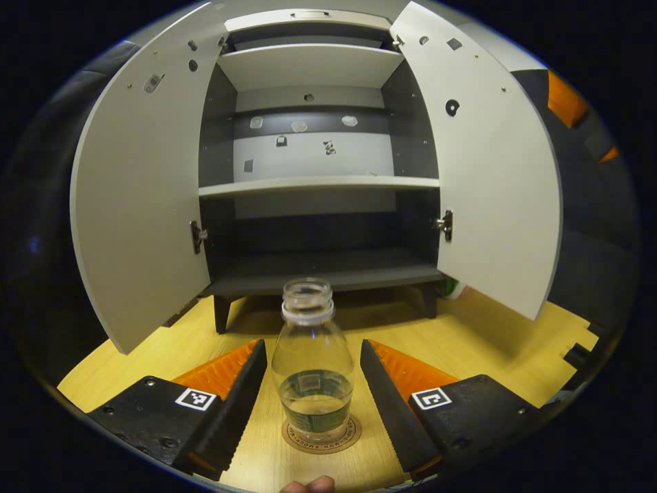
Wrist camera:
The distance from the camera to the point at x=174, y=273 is 25.2 centimeters.
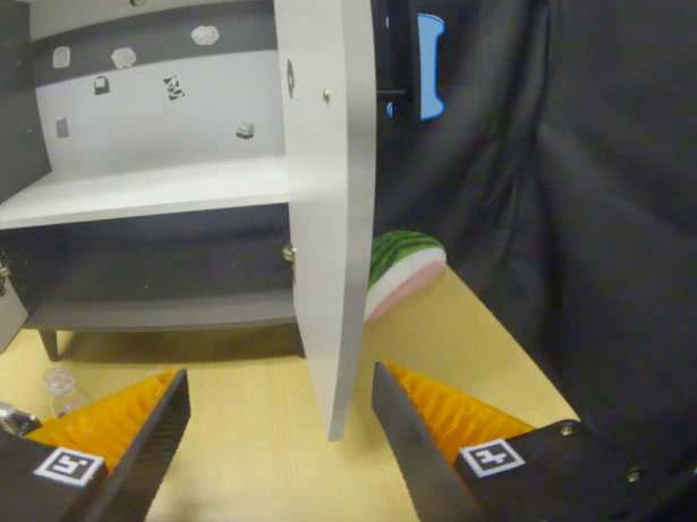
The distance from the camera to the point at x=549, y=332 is 106.0 centimeters.
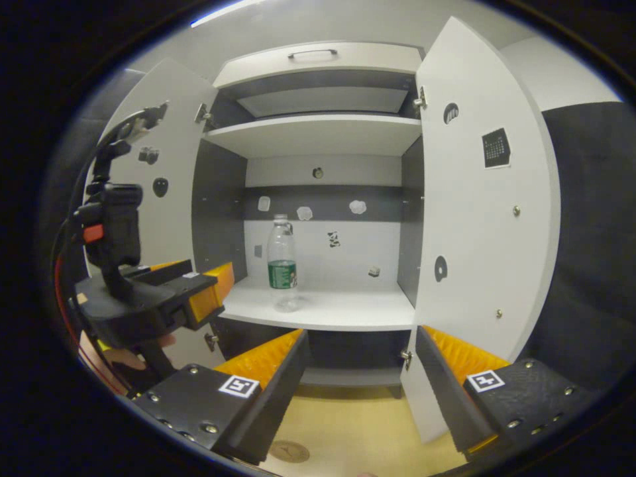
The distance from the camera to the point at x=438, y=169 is 26.4 centimeters.
